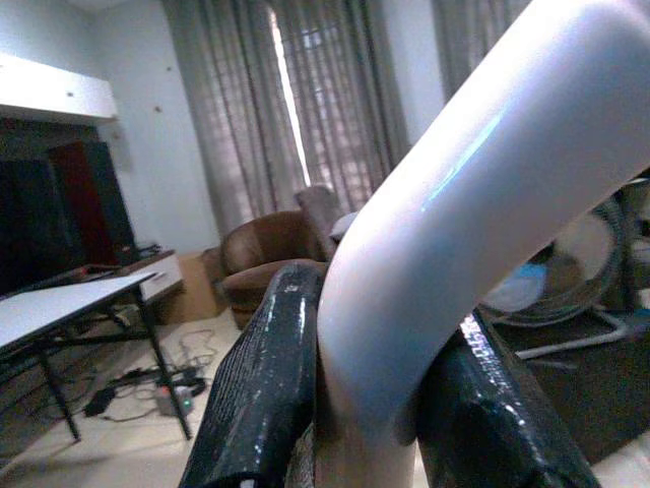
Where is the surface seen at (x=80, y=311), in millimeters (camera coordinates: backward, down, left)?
(-1059, 188, 622)

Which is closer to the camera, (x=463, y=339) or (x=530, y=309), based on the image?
(x=463, y=339)

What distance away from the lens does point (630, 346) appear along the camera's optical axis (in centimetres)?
96.4

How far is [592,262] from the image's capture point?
0.952 metres

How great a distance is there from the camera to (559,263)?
0.954 m

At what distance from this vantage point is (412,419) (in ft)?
0.226

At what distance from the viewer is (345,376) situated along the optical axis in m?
0.065

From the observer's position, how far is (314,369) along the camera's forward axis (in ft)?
0.201

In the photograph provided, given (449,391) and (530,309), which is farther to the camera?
(530,309)

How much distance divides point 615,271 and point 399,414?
3.710 ft

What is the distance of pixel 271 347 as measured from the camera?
0.198 feet

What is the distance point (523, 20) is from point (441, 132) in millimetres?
21

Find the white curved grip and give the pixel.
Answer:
[457, 174]

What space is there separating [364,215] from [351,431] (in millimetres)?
36

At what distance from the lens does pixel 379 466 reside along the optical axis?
73 mm

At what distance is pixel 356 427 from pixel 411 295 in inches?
1.02

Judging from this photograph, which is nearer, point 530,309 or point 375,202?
point 375,202

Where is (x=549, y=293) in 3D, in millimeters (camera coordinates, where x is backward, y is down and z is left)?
(-967, 129, -534)
